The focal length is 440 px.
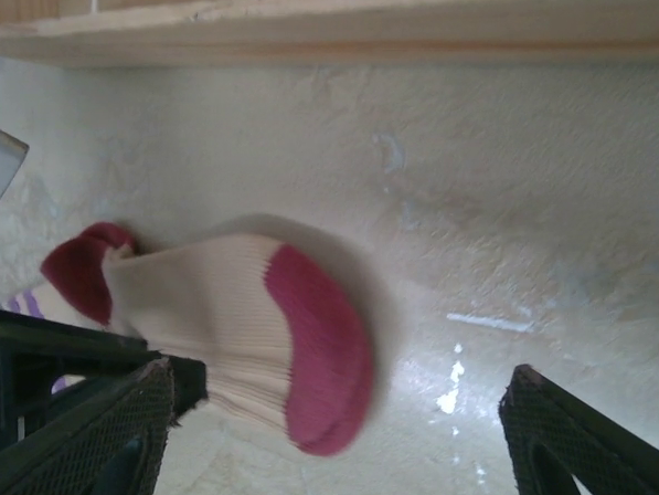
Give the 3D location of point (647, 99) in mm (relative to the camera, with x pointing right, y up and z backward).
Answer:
(83, 38, -111)

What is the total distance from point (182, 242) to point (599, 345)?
0.569 ft

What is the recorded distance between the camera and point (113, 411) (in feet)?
0.24

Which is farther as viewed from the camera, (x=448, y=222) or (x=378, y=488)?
(x=378, y=488)

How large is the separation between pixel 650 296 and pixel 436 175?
6.9cm

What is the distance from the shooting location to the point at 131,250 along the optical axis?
0.22 metres

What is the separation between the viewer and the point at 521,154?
0.419ft

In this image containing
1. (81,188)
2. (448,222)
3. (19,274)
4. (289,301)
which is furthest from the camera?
(19,274)

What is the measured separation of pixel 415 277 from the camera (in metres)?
0.15

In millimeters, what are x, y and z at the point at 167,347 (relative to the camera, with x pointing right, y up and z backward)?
(-77, -48, -209)

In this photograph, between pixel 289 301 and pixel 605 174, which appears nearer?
pixel 605 174

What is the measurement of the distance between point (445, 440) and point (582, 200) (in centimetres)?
9.2

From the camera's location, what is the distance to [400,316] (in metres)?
0.15

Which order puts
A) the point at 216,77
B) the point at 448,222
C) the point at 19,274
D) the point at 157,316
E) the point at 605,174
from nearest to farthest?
the point at 605,174 < the point at 448,222 < the point at 216,77 < the point at 157,316 < the point at 19,274

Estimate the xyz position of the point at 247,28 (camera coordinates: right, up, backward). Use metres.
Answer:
(-0.023, 0.062, -0.122)

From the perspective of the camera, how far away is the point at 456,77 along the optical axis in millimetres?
134

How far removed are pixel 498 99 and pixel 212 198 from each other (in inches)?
4.89

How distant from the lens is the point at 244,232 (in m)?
0.19

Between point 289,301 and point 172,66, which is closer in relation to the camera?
point 289,301

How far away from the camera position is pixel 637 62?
0.362 ft

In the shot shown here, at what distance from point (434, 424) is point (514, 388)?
73 millimetres

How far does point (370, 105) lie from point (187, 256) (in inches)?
4.08

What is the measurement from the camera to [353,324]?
6.25 inches
